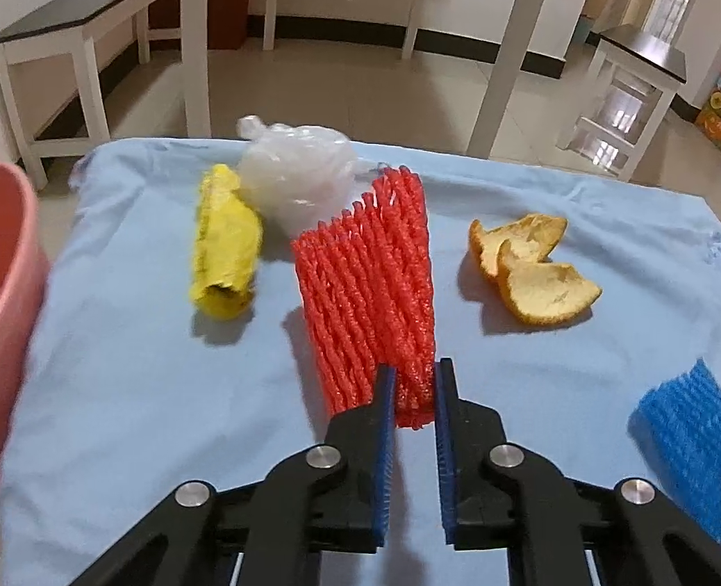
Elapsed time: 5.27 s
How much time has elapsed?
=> 5.27 s
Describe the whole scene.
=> A black gripper reaches over a surface covered with light blue cloth, with its jaws at a red netted piece. Around it are a crumpled yellow wrapper, a whitish plastic bag, pieces of orange peel and a blue netted piece, with part of a pink object at the left edge. Dark-topped white seats stand on a tiled floor in the background.
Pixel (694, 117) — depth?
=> 192 cm
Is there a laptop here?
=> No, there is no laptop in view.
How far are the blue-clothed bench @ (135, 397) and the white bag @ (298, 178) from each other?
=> 13 cm
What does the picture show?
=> It shows a black gripper at a red netted piece on a light blue cloth, with peel, a yellow wrapper and a plastic bag nearby.
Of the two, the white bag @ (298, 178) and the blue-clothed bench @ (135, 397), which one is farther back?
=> the white bag
